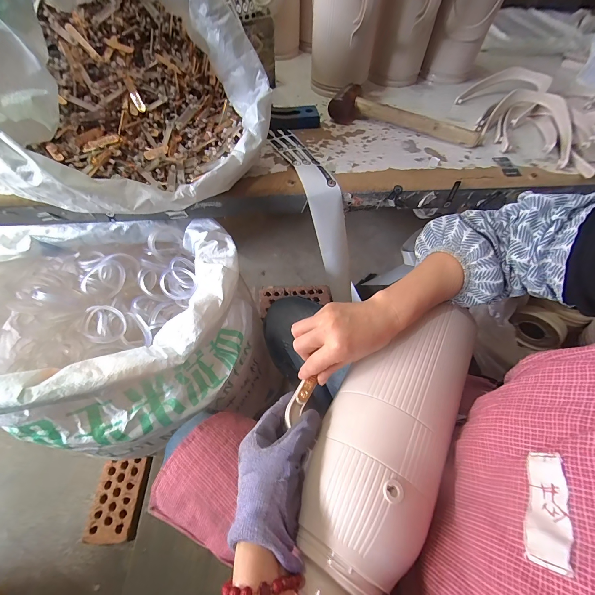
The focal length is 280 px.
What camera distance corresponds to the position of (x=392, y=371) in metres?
0.302

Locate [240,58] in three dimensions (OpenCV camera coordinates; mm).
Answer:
(-86, -364, 421)

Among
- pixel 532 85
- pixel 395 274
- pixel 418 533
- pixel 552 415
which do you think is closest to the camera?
pixel 552 415

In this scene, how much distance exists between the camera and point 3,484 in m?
0.786

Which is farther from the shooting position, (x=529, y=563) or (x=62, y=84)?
(x=62, y=84)

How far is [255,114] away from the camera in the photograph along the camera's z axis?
43.4 centimetres

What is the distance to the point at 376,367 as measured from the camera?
0.309 m

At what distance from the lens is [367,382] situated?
30.3cm

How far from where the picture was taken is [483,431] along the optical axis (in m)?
0.247

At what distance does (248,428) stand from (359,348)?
0.212 m

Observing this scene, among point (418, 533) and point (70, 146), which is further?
point (70, 146)

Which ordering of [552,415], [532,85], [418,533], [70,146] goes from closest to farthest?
[552,415] < [418,533] < [70,146] < [532,85]

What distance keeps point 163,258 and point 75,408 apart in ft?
0.849

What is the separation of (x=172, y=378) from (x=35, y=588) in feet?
2.694

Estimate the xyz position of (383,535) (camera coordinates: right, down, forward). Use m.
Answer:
(0.070, 0.193, 0.224)

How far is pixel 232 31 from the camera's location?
0.410 m

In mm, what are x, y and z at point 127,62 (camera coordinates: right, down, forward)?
(-281, -390, 458)

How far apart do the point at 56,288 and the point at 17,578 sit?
0.837m

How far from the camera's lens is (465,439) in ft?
0.882

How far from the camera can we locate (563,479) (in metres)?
0.172

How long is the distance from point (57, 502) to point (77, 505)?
0.056 meters

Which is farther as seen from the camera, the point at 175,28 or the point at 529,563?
the point at 175,28

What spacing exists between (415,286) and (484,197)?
1.107 feet
